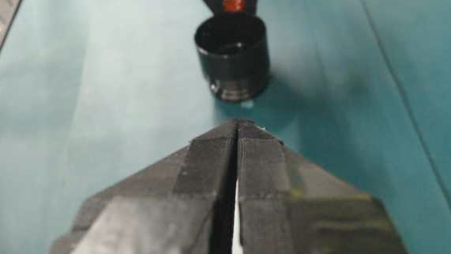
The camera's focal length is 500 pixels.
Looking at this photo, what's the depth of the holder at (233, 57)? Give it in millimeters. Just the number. 456
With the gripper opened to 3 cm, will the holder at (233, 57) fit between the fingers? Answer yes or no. no
